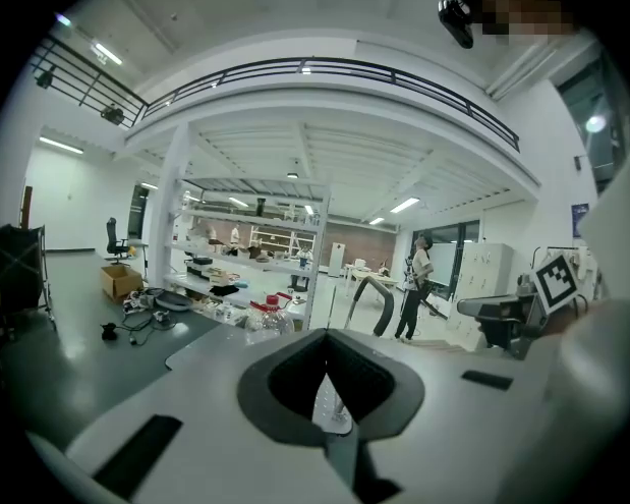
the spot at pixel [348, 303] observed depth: 3598 millimeters
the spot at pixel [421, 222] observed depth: 4103 millimeters
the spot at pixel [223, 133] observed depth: 2036 millimeters
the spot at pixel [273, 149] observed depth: 2462 millimeters
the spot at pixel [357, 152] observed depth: 2178 millimeters
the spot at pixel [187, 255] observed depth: 4237 millimeters
